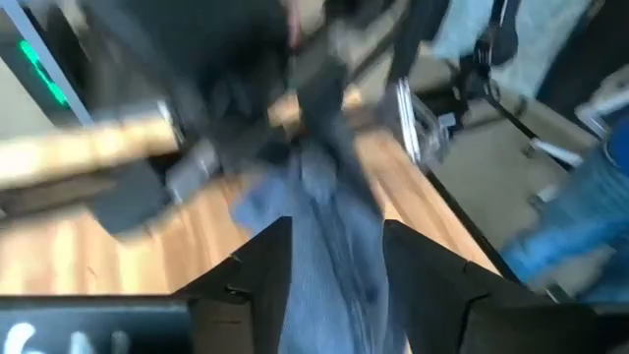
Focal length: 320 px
Which is the far one, the spot at (199, 293) or the spot at (483, 154)? -> the spot at (483, 154)
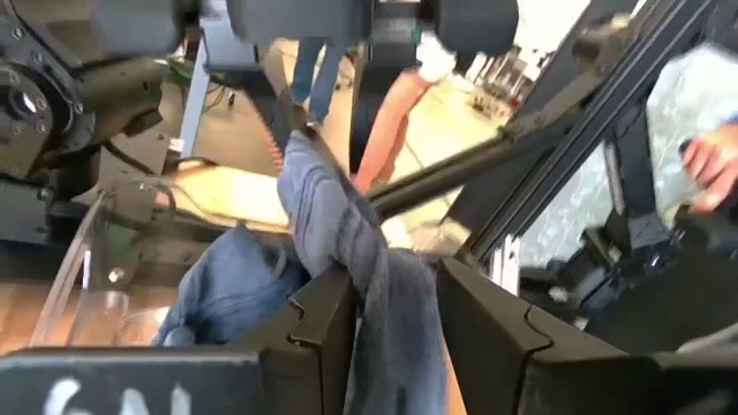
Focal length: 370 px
Which is the far one, the spot at (254, 179) or the spot at (565, 351)? -> the spot at (254, 179)
